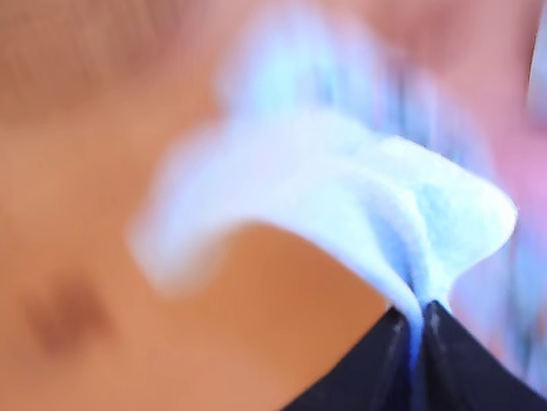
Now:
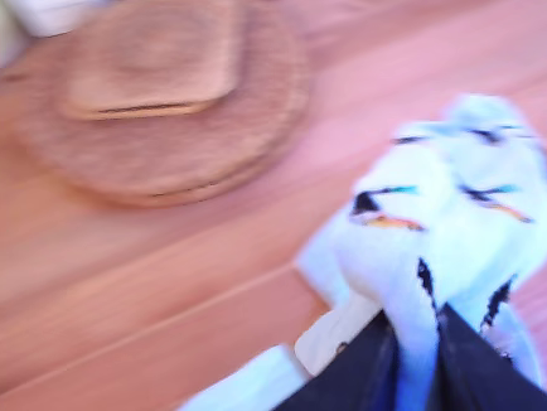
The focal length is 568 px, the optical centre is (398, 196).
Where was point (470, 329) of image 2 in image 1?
on the gripper
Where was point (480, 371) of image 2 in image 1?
on the gripper
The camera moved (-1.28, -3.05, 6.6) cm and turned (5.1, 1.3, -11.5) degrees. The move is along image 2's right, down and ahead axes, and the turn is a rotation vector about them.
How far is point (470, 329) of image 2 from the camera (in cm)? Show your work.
Same point in image 1: it moves with the camera, so can't triangulate
Estimated depth ≈ 11.4 cm
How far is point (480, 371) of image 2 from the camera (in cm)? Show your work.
Same point in image 1: it moves with the camera, so can't triangulate
Estimated depth ≈ 9.6 cm
